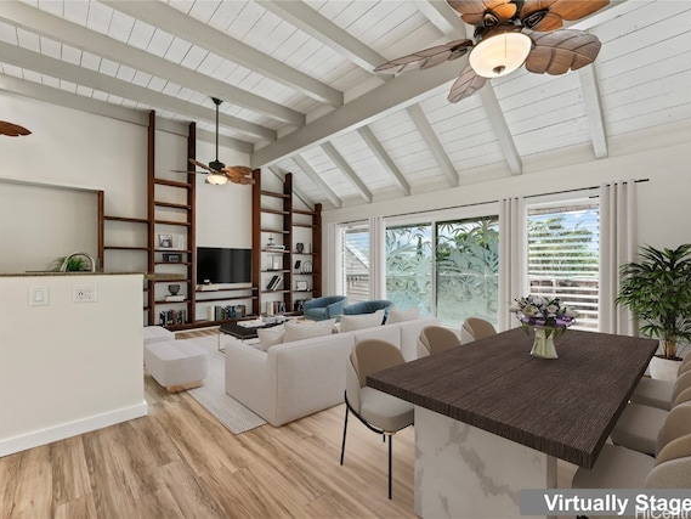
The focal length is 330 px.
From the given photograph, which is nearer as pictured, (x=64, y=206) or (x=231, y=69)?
(x=231, y=69)

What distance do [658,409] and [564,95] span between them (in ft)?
10.8

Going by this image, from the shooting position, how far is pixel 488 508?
1389 millimetres

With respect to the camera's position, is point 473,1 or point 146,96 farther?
point 146,96

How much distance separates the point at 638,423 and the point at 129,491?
2779 millimetres

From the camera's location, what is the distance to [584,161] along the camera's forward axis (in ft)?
13.7

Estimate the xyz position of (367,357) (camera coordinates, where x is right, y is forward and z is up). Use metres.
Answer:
(0.14, 2.09, -0.62)

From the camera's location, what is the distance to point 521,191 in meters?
4.71

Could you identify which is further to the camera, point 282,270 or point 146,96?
point 282,270

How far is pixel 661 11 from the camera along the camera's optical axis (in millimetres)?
2768

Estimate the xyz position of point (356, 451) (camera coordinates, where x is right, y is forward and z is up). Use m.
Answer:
(0.08, 2.28, -1.32)

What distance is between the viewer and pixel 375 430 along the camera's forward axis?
1857 millimetres

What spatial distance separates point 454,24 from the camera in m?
2.99

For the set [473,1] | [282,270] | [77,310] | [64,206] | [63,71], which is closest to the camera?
[473,1]

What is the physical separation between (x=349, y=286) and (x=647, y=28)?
6163mm

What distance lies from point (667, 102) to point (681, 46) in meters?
0.61

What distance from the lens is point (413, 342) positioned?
371 centimetres

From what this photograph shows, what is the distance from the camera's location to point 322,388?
112 inches

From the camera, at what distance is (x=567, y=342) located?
2382 millimetres

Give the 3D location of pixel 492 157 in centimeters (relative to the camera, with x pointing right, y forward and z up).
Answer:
(217, 486, 151)

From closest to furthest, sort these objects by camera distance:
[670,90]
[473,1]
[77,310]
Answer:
[473,1]
[77,310]
[670,90]

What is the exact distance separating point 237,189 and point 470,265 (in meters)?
4.90

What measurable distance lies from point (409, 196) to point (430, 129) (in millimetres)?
1596
